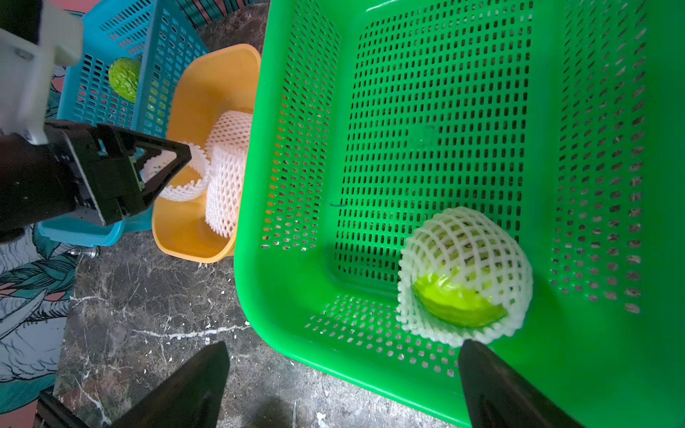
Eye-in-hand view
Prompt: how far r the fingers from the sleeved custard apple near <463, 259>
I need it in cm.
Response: about 9.1cm

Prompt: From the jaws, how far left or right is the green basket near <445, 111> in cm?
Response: right 10.2cm

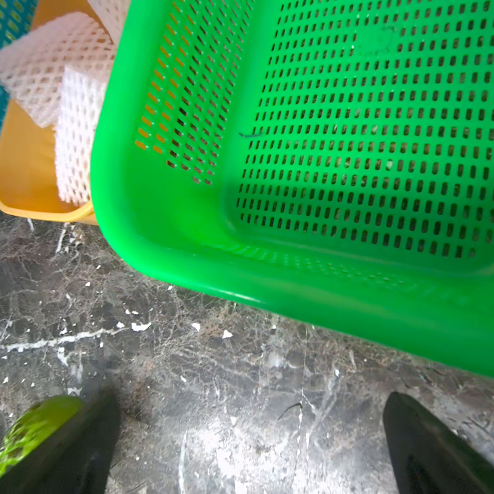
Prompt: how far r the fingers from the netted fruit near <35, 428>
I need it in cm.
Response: about 20.1cm

